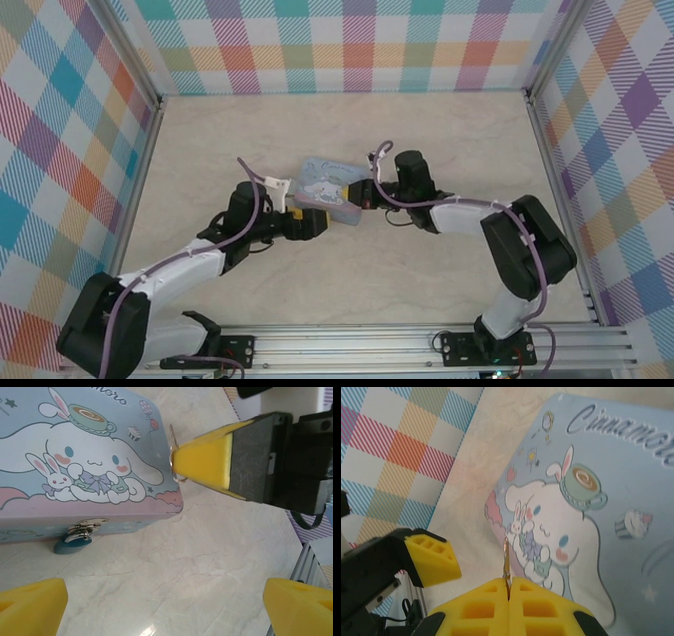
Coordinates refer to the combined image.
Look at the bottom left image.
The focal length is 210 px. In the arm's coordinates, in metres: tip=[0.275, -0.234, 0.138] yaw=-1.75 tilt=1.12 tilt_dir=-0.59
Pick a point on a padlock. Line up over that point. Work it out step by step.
Padlock: pixel (72, 543)
Going straight down, the gripper lands at: (75, 606)
Gap right in the picture ≈ -0.021 m
Gap up in the picture ≈ 0.044 m
Picture right, in the arm's axes = (cos(yaw), sin(yaw)) = (cos(-1.75), sin(-1.75)) = (-0.178, -0.984)
Picture up, in the arm's axes = (-sin(yaw), cos(yaw)) = (0.984, -0.178)
Move = gap right * picture right + gap up * picture up = -0.021 * (-0.178, -0.984) + 0.044 * (0.984, -0.178) = (0.047, 0.013) m
Goal = tip + move = (0.275, -0.234) + (0.047, 0.013) = (0.322, -0.221) m
Length of the move = sqrt(0.047^2 + 0.013^2) = 0.049 m
Lined up before moving (within 0.02 m)? 0.049 >= 0.02, so no
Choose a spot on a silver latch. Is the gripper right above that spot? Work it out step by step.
Silver latch: pixel (86, 526)
Going straight down, the gripper lands at: (75, 606)
Gap right in the picture ≈ -0.021 m (measured parallel to the ground, though from here the point appears right of the landing spot)
Gap up in the picture ≈ 0.049 m
Picture right, in the arm's axes = (cos(yaw), sin(yaw)) = (cos(-1.75), sin(-1.75)) = (-0.178, -0.984)
Picture up, in the arm's axes = (-sin(yaw), cos(yaw)) = (0.984, -0.178)
Move = gap right * picture right + gap up * picture up = -0.021 * (-0.178, -0.984) + 0.049 * (0.984, -0.178) = (0.052, 0.012) m
Goal = tip + move = (0.275, -0.234) + (0.052, 0.012) = (0.327, -0.222) m
Length of the move = sqrt(0.052^2 + 0.012^2) = 0.053 m
Lined up (within 0.02 m)? 0.053 >= 0.02, so no
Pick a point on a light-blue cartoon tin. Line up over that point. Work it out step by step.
Light-blue cartoon tin: pixel (78, 465)
Going straight down, the gripper lands at: (75, 606)
Gap right in the picture ≈ -0.041 m
Gap up in the picture ≈ 0.081 m
Picture right, in the arm's axes = (cos(yaw), sin(yaw)) = (cos(-1.75), sin(-1.75)) = (-0.178, -0.984)
Picture up, in the arm's axes = (-sin(yaw), cos(yaw)) = (0.984, -0.178)
Move = gap right * picture right + gap up * picture up = -0.041 * (-0.178, -0.984) + 0.081 * (0.984, -0.178) = (0.087, 0.026) m
Goal = tip + move = (0.275, -0.234) + (0.087, 0.026) = (0.362, -0.208) m
Length of the move = sqrt(0.087^2 + 0.026^2) = 0.091 m
Lined up before moving (within 0.02 m)? 0.091 >= 0.02, so no
